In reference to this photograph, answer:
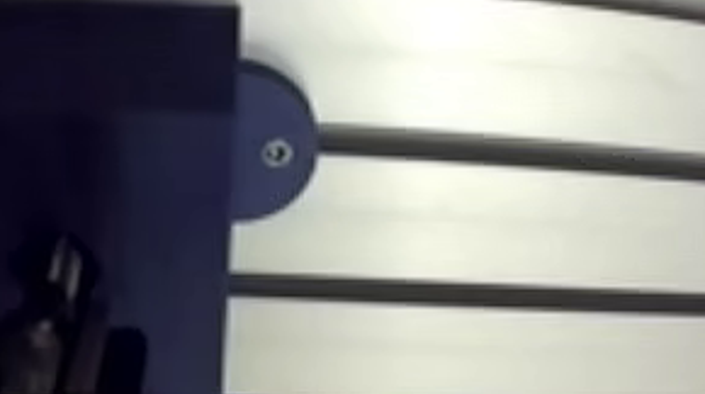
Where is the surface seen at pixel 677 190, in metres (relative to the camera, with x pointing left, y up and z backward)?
(-0.101, 0.003, -0.278)

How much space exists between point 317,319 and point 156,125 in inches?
4.98

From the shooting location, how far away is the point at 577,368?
30.8 centimetres

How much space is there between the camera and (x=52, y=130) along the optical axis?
0.573 feet

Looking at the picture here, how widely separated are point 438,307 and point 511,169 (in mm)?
52

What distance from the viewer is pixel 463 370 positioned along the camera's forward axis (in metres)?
0.30

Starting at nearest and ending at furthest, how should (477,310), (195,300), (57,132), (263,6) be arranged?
(57,132) → (195,300) → (263,6) → (477,310)

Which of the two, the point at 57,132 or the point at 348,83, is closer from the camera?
the point at 57,132

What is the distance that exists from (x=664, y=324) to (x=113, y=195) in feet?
0.66

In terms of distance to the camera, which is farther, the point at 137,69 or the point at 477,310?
the point at 477,310

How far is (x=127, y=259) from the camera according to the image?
19.0 cm

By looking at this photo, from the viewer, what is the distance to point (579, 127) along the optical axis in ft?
0.86

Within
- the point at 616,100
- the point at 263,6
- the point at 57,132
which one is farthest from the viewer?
the point at 616,100

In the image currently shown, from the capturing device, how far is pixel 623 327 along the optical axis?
0.990 ft

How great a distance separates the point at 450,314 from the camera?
0.960ft

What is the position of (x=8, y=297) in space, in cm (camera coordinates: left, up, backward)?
(7.4, -2.2, -19.1)

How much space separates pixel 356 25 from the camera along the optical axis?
0.24 m

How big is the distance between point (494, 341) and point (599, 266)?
0.04m

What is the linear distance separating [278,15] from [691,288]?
0.534 feet

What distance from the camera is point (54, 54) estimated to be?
19.8cm

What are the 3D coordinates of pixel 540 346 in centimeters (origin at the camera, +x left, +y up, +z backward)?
(-6.3, -4.9, -30.2)

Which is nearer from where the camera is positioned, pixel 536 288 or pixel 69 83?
pixel 69 83
